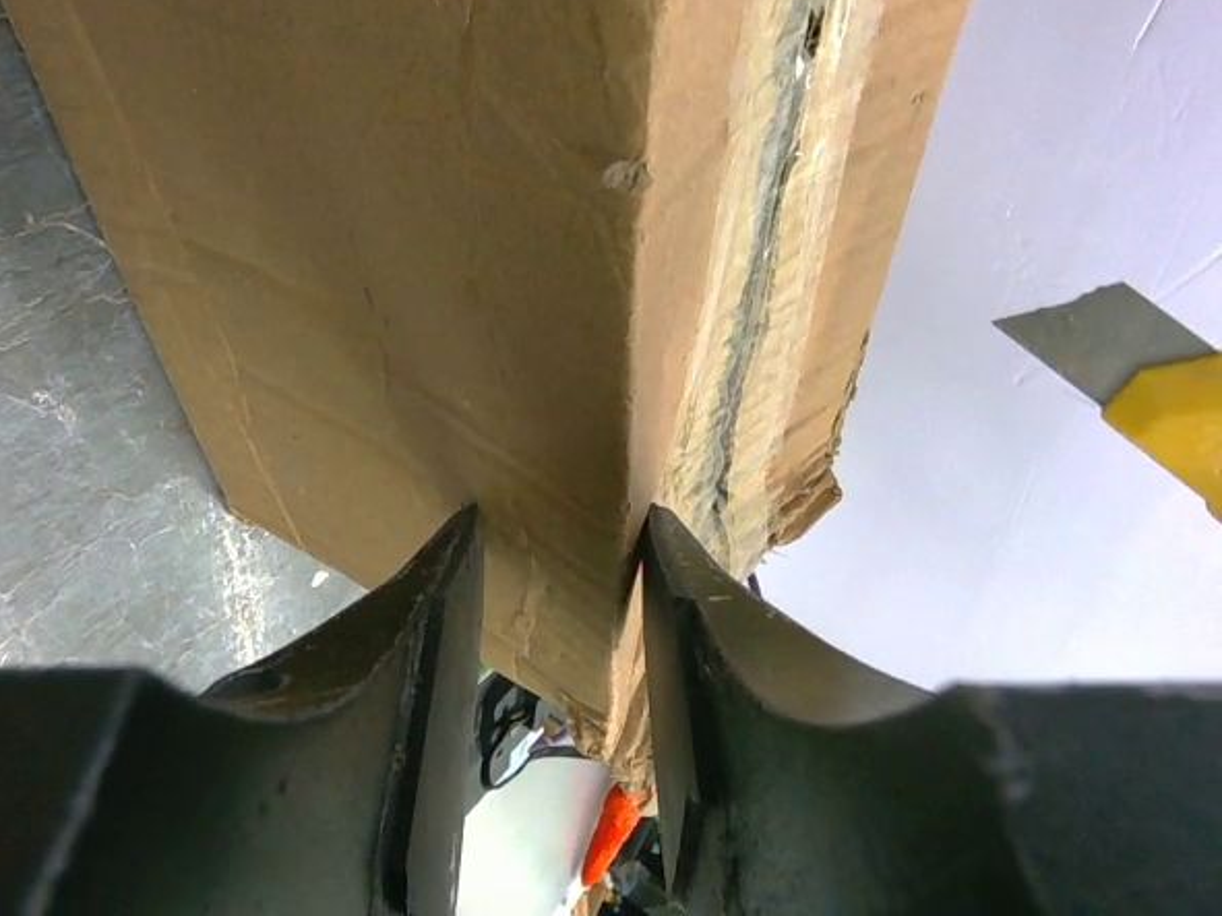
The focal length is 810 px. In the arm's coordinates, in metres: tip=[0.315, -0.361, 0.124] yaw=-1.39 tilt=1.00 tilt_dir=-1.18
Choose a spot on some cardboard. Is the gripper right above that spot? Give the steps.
Cardboard: pixel (414, 234)
Spot straight below the gripper: (171, 339)
Gap right in the picture ≈ -0.011 m (measured in the arm's xy plane; from this camera angle, the point appears right of the landing spot)
Gap up in the picture ≈ 0.060 m
Picture right, in the arm's axes = (cos(yaw), sin(yaw)) = (cos(-1.39), sin(-1.39)) = (0.180, -0.984)
Picture up, in the arm's axes = (-sin(yaw), cos(yaw)) = (0.984, 0.180)
Move = gap right × picture right + gap up × picture up = -0.011 × (0.180, -0.984) + 0.060 × (0.984, 0.180) = (0.057, 0.022) m
New position = tip + move = (0.315, -0.361) + (0.057, 0.022) = (0.372, -0.339) m
Length of the move = √(0.057² + 0.022²) = 0.061 m
Lined up (within 0.02 m)? 0.061 ≥ 0.02, so no
